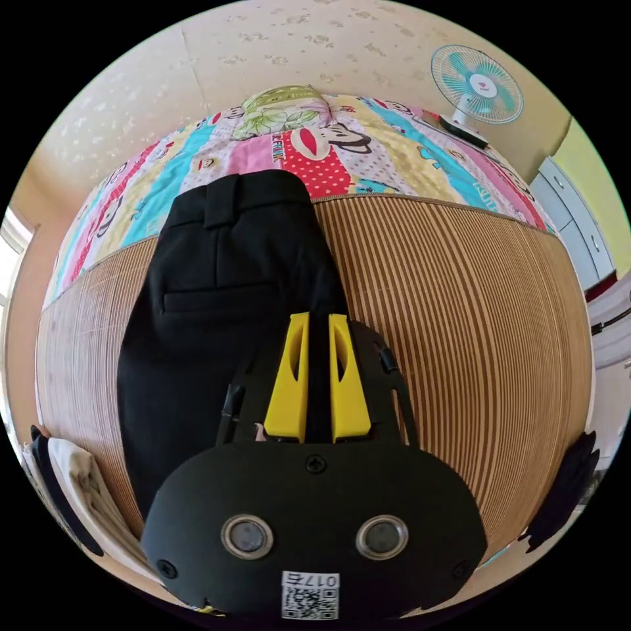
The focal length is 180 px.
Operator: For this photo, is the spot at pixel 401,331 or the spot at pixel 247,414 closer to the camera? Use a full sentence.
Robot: Checking the spot at pixel 401,331 against the spot at pixel 247,414, the one with less depth is the spot at pixel 247,414.
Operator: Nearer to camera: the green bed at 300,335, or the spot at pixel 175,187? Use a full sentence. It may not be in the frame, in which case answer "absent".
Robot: absent
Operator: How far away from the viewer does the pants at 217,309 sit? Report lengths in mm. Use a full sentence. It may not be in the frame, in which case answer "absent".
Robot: The distance between the lens and the pants at 217,309 is 136mm.
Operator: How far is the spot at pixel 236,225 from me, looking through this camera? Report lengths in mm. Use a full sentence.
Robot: The picture puts the spot at pixel 236,225 at a depth of 147mm.
